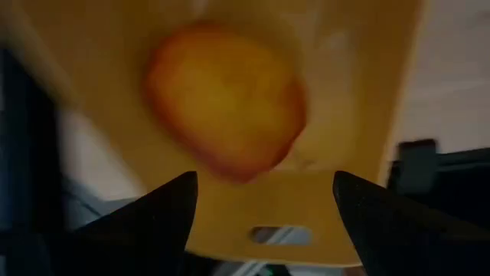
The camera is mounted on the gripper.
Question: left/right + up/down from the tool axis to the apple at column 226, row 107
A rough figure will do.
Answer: 22 mm to the left, 25 mm up.

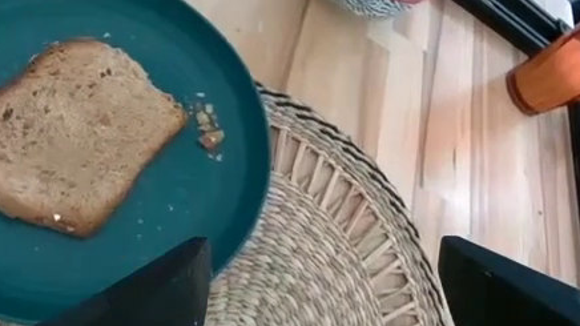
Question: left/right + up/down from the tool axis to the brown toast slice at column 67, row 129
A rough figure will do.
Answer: 127 mm to the left, 1 mm up.

